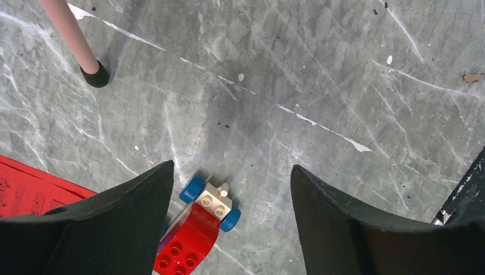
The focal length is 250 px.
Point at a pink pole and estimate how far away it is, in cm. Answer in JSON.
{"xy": [84, 60], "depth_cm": 19.1}
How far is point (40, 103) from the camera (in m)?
0.244
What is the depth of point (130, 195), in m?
0.093
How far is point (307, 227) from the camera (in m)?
0.111
